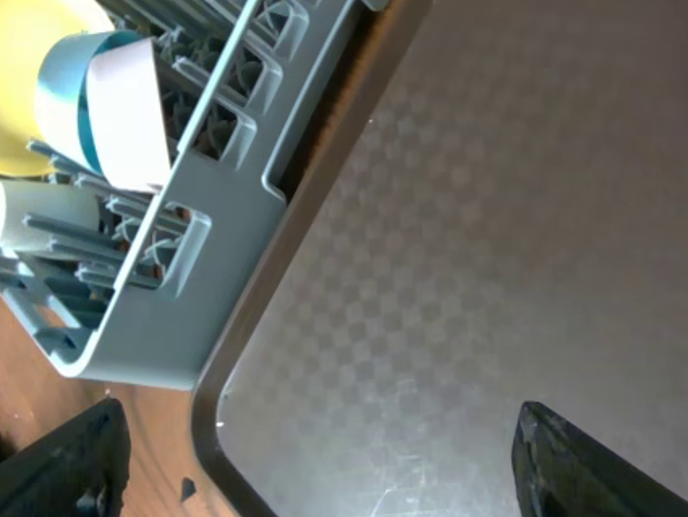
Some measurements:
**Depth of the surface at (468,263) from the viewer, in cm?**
It's about 30.6cm away.

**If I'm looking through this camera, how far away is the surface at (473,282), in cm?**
About 30.2cm from the camera.

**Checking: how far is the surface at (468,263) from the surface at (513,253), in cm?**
About 2.6cm apart.

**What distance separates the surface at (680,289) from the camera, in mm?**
Looks like 250mm.

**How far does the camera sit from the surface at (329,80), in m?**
0.390m or so.

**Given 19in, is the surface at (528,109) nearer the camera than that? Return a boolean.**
True

